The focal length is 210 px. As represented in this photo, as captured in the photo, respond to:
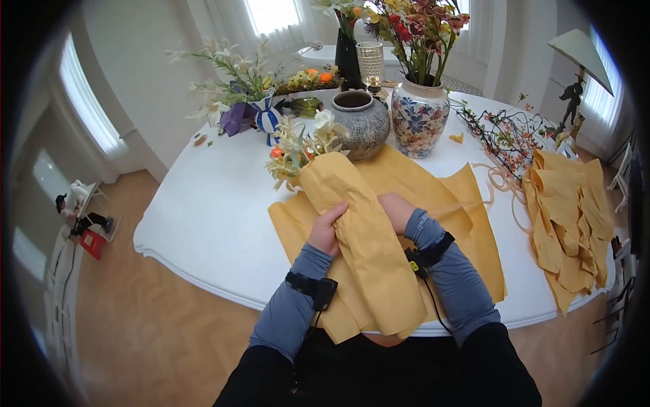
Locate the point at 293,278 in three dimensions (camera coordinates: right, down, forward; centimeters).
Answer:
(-6.9, 14.6, 40.5)

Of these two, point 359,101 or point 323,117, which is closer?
point 323,117

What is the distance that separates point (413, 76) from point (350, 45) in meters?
0.449

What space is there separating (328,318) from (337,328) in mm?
31

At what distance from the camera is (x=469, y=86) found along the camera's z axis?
95.16 inches

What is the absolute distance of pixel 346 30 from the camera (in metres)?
0.658

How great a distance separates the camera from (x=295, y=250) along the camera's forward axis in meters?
0.502

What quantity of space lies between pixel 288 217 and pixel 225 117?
0.721 metres

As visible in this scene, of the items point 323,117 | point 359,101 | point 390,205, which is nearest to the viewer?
point 390,205

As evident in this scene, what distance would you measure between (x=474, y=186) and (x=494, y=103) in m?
1.121

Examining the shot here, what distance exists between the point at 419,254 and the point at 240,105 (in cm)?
93.7

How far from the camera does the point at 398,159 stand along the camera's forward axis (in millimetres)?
604

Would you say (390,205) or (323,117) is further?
(323,117)

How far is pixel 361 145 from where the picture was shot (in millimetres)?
540

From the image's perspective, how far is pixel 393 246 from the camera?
357 millimetres

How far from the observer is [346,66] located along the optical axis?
80.8 cm

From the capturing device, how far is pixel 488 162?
1.949ft

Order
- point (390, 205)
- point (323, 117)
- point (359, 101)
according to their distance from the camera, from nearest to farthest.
point (390, 205) < point (323, 117) < point (359, 101)

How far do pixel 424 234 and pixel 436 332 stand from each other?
23.8cm

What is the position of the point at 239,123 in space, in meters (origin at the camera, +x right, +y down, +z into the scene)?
(-0.410, -0.387, 0.855)

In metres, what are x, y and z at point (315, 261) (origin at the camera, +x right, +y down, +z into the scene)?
(-0.024, 0.111, 0.413)

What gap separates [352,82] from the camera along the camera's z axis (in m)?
0.859
